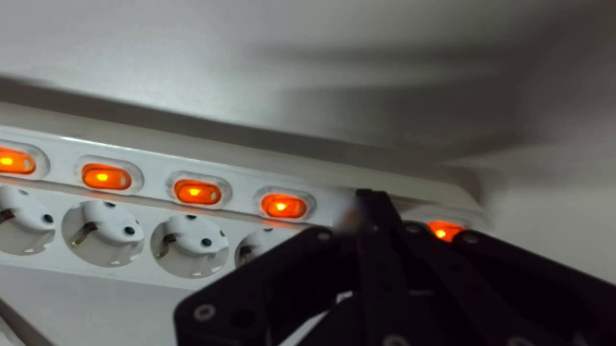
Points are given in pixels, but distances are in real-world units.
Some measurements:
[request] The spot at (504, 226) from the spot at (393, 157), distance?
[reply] 90 mm
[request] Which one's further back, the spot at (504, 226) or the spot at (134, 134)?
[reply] the spot at (504, 226)
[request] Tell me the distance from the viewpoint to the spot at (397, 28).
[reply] 174 mm
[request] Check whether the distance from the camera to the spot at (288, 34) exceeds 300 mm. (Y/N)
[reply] N
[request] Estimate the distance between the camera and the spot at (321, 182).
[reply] 171 mm
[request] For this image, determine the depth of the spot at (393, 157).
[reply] 203 mm
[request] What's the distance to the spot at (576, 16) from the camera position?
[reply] 173 mm
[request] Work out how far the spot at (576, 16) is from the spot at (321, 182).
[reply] 149 mm
